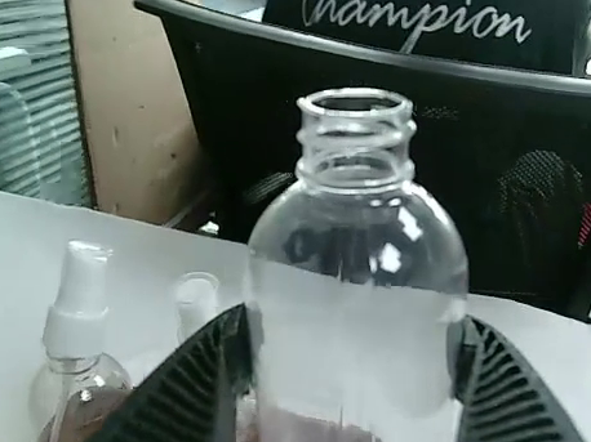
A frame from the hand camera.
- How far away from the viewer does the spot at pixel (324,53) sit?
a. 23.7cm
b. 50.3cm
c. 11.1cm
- b
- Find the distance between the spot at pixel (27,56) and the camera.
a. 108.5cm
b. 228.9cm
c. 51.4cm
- a
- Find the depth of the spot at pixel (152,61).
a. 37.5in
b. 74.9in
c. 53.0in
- c
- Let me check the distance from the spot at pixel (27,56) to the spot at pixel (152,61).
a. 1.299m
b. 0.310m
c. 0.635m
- b
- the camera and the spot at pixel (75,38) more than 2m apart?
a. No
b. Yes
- a
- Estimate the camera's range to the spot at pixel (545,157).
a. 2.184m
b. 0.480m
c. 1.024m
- b
